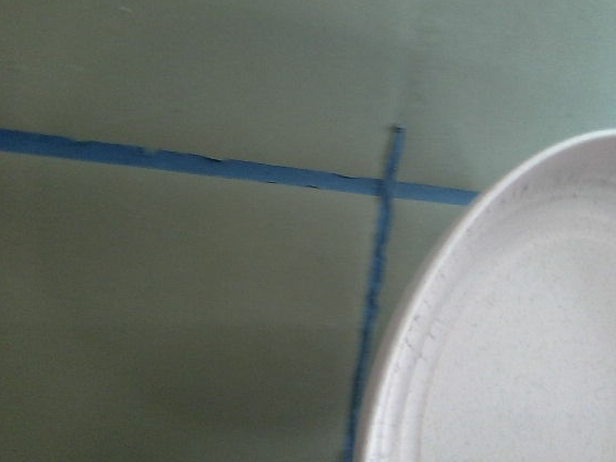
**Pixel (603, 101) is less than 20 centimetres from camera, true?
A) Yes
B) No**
B)

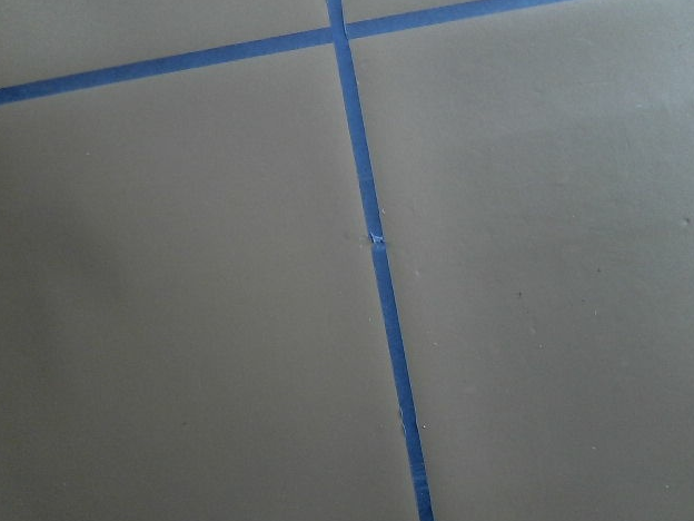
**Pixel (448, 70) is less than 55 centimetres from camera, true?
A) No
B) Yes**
B)

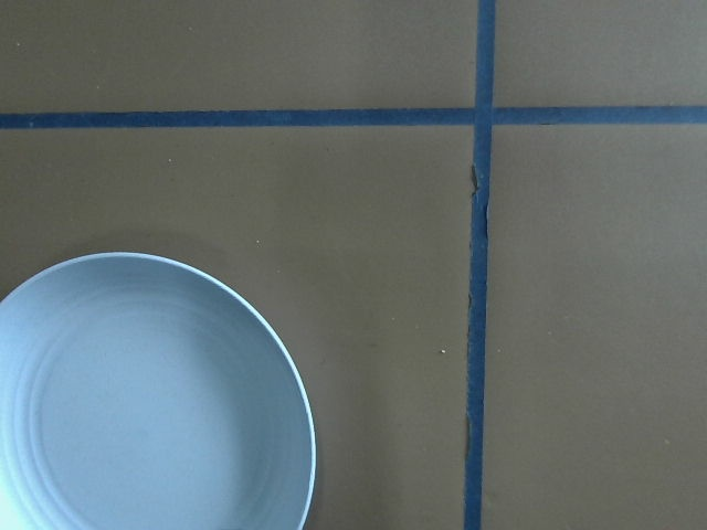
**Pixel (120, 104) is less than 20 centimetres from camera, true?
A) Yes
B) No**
B)

